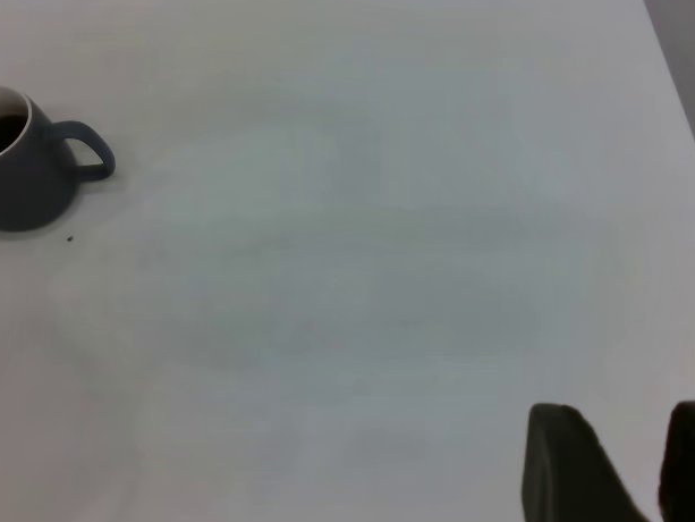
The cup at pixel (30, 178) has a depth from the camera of 21.1 in.
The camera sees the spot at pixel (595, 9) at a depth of 26.9 in.
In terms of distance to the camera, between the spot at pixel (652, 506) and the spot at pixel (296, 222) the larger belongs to the spot at pixel (296, 222).
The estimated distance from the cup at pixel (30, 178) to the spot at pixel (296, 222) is 8.2 in.
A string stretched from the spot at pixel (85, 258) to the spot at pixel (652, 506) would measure 17.8 in.
